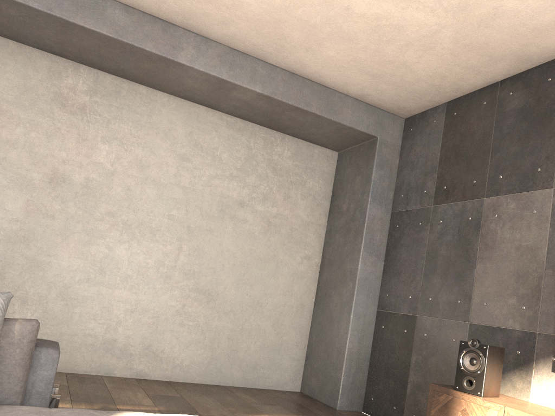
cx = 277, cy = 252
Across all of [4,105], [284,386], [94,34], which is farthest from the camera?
[284,386]

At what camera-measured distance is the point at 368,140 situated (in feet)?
16.5

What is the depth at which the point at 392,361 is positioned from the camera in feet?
14.7

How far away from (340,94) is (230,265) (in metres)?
2.03

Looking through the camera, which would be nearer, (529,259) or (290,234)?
(529,259)

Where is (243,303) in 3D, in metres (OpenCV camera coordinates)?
(-0.36, 0.54, 5.00)

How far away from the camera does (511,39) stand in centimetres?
344

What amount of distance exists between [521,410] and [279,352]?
2.80 meters

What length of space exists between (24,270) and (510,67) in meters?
4.35

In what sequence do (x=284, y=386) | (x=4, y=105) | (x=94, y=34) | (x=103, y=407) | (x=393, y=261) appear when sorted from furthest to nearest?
(x=284, y=386) > (x=393, y=261) > (x=4, y=105) > (x=94, y=34) > (x=103, y=407)

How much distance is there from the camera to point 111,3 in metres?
3.77

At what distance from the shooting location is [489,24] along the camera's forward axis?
10.9ft

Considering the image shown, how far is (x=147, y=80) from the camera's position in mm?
4468

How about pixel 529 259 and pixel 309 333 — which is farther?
pixel 309 333

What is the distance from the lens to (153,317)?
4.59 metres

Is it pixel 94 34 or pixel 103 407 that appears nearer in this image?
pixel 103 407

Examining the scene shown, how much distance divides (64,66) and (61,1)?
30.4 inches

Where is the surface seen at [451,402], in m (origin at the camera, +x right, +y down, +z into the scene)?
(1.14, 0.99, 3.14)

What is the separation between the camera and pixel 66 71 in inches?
169

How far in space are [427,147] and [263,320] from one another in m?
2.42

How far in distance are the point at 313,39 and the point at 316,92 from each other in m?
0.74

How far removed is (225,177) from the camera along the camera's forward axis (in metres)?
4.94

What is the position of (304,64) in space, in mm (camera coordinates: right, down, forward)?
(245, -1679, 4281)
